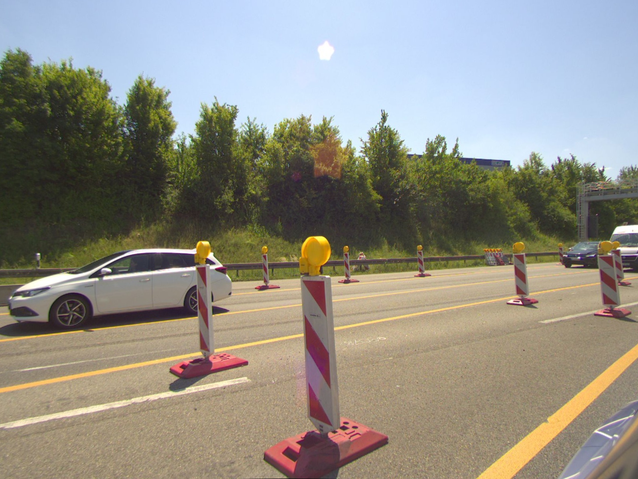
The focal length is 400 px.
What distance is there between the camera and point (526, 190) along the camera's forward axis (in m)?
51.6

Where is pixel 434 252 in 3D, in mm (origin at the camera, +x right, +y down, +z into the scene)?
(9099, 1024, 32213)

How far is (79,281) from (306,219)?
74.3ft

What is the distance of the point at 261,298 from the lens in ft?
37.9

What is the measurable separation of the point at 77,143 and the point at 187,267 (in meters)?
17.8

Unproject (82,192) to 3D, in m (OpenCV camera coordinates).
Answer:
(-13.72, -2.60, 22.02)

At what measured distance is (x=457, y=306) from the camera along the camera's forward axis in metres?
9.83

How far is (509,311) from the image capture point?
9.11 meters

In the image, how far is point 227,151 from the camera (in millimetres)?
28143

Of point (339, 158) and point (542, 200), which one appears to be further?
point (542, 200)

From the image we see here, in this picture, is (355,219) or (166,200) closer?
(166,200)

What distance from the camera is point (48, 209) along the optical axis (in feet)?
66.0

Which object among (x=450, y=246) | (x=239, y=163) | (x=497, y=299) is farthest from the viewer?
(x=450, y=246)

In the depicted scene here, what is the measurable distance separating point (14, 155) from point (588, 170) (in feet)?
224

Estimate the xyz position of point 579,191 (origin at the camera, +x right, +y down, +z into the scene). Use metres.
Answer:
(34.39, -6.08, 55.10)

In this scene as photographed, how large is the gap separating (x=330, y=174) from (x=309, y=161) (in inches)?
73.0

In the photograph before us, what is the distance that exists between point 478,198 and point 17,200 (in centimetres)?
3757

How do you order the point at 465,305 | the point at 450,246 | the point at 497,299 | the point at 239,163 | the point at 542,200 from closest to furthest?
the point at 465,305 < the point at 497,299 < the point at 239,163 < the point at 450,246 < the point at 542,200

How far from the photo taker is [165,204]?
2360 centimetres

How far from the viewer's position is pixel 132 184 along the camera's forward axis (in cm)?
2384

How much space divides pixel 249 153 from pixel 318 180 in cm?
576

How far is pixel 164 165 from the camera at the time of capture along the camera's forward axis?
25015 millimetres

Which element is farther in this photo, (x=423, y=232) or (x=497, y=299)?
(x=423, y=232)
